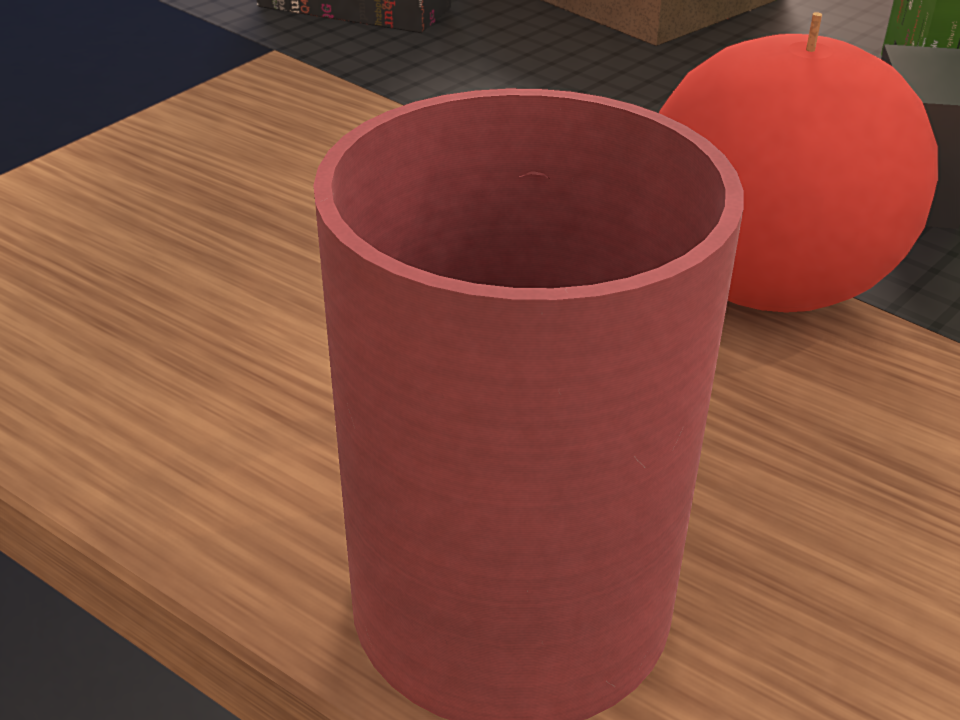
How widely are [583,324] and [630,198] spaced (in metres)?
0.064

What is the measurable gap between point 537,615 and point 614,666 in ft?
0.094

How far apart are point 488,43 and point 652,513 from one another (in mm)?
356

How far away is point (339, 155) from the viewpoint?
0.655 feet

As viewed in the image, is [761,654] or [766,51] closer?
[761,654]

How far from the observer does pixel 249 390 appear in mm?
317

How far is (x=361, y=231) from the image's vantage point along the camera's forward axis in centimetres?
21.6

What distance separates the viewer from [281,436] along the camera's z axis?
0.989 feet

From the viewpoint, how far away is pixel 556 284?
0.807ft

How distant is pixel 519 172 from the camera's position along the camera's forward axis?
0.230 m

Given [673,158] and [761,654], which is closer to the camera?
[673,158]

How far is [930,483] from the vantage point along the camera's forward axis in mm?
289

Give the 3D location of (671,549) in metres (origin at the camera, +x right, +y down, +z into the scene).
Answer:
(0.037, 0.037, 0.219)

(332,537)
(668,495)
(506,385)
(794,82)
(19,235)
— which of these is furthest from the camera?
(19,235)

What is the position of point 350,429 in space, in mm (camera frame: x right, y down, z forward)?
(-23, 13, 204)

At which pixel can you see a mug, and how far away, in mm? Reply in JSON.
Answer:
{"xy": [521, 395], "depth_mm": 176}

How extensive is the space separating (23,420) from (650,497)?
187mm

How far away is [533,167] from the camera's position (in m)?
0.230
